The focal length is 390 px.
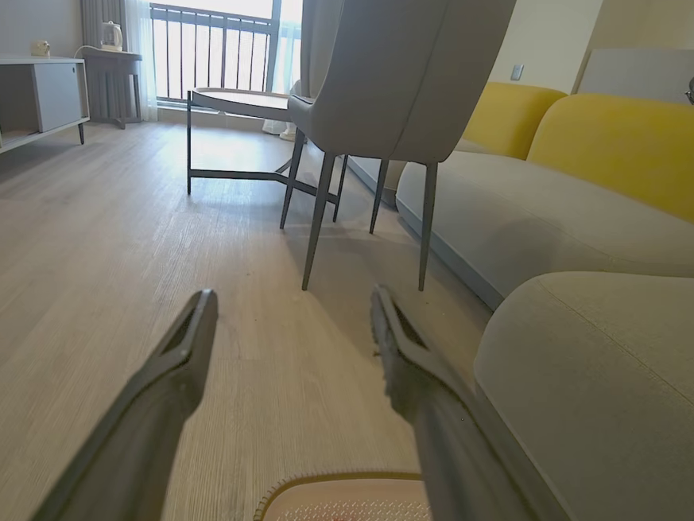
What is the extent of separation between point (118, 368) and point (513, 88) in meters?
2.261

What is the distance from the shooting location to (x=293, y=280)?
1226mm

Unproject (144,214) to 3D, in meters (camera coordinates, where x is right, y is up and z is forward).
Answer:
(-0.840, 0.192, 1.527)

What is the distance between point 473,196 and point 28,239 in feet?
4.923

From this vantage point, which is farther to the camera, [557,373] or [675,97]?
[675,97]

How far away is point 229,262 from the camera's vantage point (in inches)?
50.02

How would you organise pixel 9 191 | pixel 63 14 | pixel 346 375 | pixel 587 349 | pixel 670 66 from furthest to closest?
pixel 63 14, pixel 670 66, pixel 9 191, pixel 346 375, pixel 587 349

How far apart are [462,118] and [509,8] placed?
0.263m

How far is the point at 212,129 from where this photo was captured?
11.444 feet

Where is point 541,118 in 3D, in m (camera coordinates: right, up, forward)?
(0.964, 0.707, 2.012)

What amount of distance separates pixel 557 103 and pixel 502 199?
1053 millimetres

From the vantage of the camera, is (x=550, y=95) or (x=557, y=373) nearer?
(x=557, y=373)

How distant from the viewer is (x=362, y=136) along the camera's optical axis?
1032 mm

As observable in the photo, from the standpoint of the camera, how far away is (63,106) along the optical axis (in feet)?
6.708

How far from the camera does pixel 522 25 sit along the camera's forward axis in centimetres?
260.9

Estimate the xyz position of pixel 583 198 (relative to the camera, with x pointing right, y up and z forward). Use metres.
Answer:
(0.695, 0.184, 1.211)

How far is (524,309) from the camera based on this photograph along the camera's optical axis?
0.682 metres

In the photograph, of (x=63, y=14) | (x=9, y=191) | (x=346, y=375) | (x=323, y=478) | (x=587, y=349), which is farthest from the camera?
(x=63, y=14)

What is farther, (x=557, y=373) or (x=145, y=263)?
(x=145, y=263)

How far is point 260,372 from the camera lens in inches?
33.12

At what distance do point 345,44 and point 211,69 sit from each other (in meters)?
3.399

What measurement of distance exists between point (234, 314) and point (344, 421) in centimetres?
42.6

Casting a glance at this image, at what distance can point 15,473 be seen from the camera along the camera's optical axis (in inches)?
21.58
